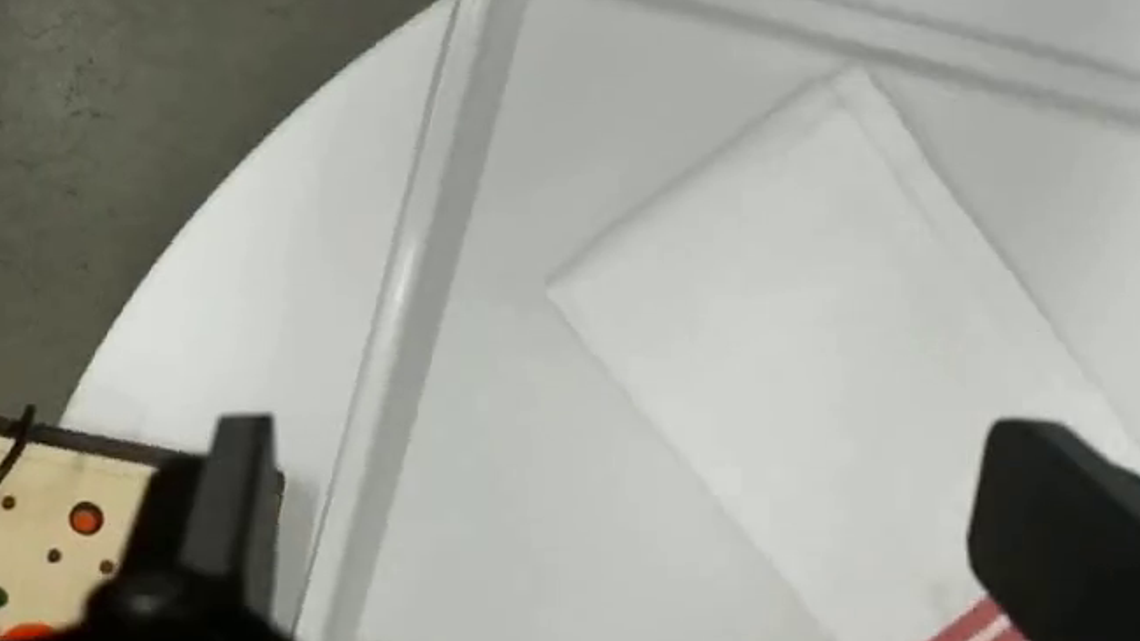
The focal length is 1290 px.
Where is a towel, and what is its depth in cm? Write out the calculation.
Pixel: (801, 309)
Opposite edges: (789, 580), (1077, 367)
Size in the image = √((1077 − 789)² + (580 − 367)²) = 358 px
Actual size ≈ 14.4 cm
Distance = focal length × actual size ÷ size in the image = 1290 × 14.4 ÷ 358 = 51.9 cm
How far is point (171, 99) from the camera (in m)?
1.265
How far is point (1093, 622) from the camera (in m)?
0.137
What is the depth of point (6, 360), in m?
1.330
